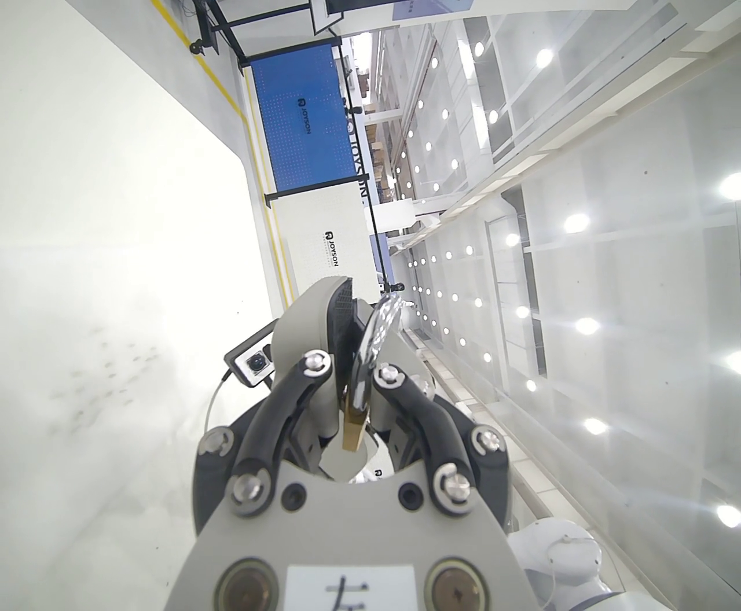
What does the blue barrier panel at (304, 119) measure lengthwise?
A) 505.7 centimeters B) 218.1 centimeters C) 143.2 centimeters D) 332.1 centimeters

C

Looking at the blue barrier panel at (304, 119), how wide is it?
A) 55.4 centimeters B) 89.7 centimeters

B

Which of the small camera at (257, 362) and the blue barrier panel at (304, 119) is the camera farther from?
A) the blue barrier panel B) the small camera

A

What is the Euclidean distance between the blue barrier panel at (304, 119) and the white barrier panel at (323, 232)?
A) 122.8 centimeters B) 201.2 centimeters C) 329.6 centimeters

A

